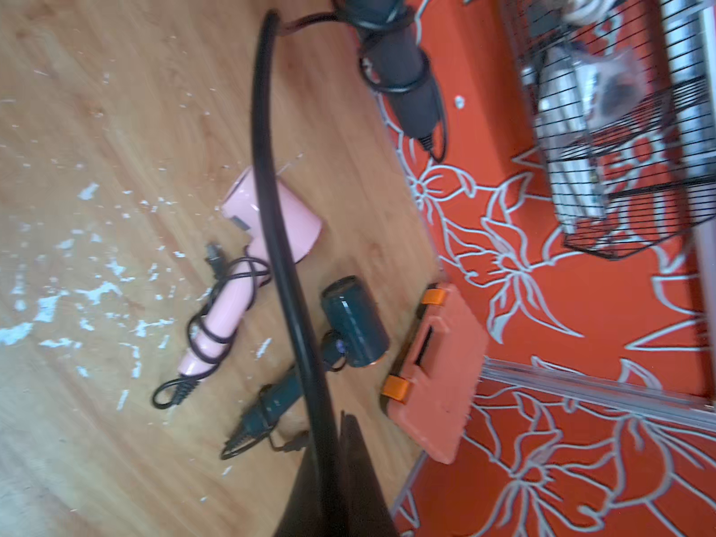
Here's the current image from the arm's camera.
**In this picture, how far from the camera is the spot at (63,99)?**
Roughly 10.8in from the viewpoint.

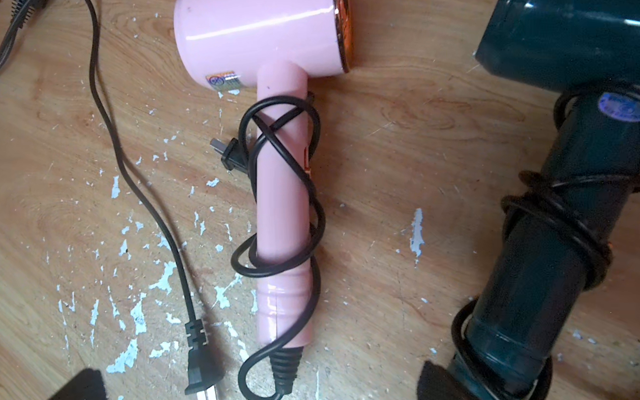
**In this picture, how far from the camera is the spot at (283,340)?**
Roughly 7.4in from the viewpoint.

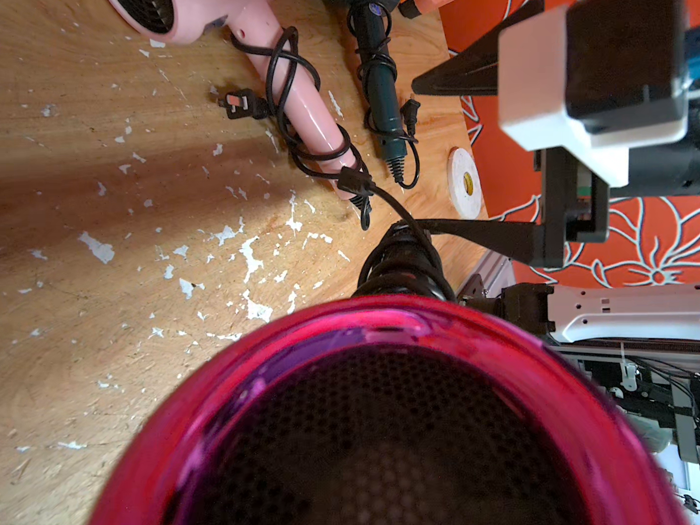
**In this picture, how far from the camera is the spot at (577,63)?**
Roughly 3.4in from the viewpoint.

